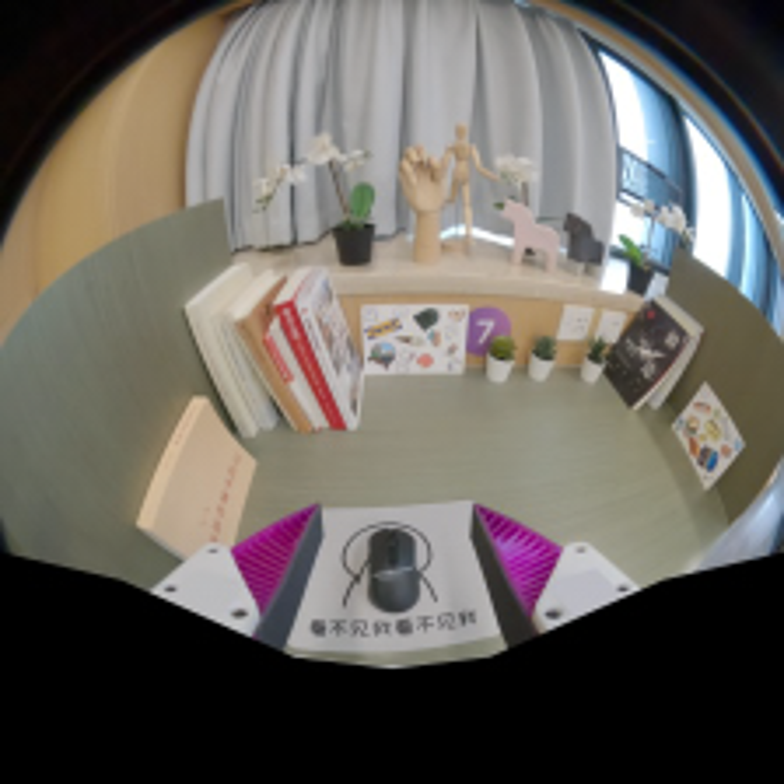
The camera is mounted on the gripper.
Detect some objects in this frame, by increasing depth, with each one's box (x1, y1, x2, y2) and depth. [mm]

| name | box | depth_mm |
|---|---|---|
| black computer mouse | [368, 528, 420, 612] | 286 |
| white mouse pad | [287, 500, 504, 662] | 286 |
| beige book | [136, 396, 256, 560] | 322 |
| white book | [186, 262, 259, 438] | 351 |
| white orchid plant | [252, 133, 374, 228] | 365 |
| red book | [273, 266, 346, 430] | 373 |
| white book | [294, 270, 364, 430] | 414 |
| white book | [270, 318, 329, 430] | 451 |
| wooden hand model | [399, 147, 452, 262] | 452 |
| wooden mannequin figure | [444, 122, 500, 245] | 498 |
| white orchid plant | [497, 154, 539, 203] | 499 |
| pink horse figurine | [500, 200, 560, 273] | 545 |
| small potted plant | [486, 336, 518, 382] | 576 |
| small potted plant | [528, 336, 556, 382] | 585 |
| sticker sheet | [360, 304, 469, 374] | 594 |
| small potted plant | [581, 336, 609, 385] | 596 |

